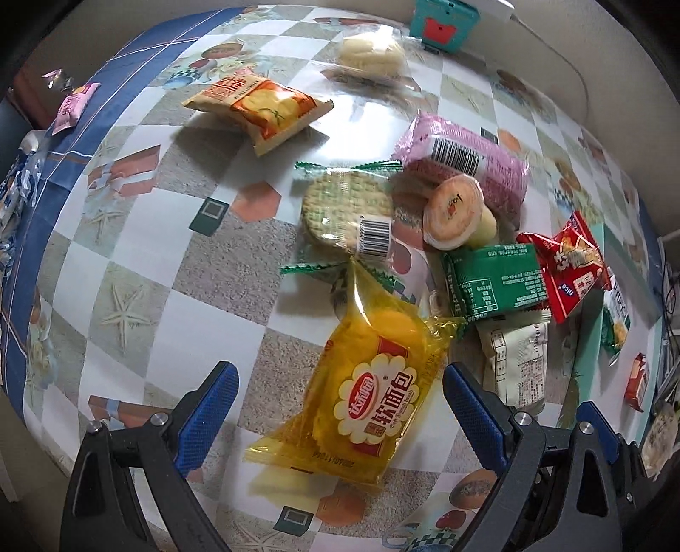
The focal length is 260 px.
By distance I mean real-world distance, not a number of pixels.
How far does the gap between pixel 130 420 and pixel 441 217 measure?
0.793ft

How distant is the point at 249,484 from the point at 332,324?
0.375ft

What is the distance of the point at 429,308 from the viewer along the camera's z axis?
151 mm

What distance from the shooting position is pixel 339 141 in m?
0.166

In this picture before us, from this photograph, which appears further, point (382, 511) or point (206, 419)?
point (382, 511)

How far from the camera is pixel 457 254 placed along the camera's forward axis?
13.5 centimetres

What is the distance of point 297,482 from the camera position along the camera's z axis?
0.409 ft

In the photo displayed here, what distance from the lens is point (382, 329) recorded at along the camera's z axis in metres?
0.108

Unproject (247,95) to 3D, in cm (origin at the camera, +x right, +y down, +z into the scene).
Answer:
(-6.0, -12.9, 12.8)

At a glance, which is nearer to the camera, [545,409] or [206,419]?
[206,419]

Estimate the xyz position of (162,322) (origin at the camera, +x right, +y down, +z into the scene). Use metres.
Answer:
(-0.108, 0.019, 0.133)

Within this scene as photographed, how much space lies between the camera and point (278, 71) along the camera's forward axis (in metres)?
0.177

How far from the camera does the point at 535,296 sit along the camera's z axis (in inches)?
5.15

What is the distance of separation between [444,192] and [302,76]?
171mm

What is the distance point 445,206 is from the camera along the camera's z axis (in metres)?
0.142

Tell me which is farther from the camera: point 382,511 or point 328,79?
point 328,79

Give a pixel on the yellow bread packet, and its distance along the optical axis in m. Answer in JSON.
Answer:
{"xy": [369, 392], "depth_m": 0.101}

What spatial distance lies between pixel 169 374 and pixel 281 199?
129 millimetres
